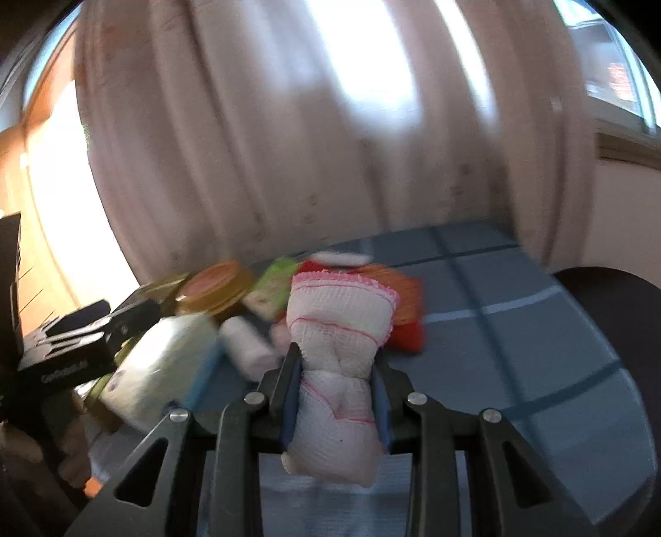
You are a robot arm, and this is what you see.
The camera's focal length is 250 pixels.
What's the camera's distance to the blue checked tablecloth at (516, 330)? Its depth is about 18.1 cm.
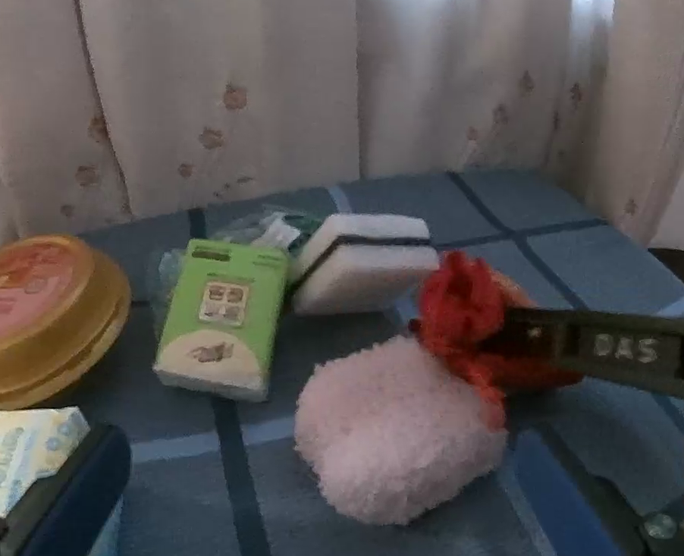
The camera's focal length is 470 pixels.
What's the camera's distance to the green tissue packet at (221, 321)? Its depth is about 19.1 cm.
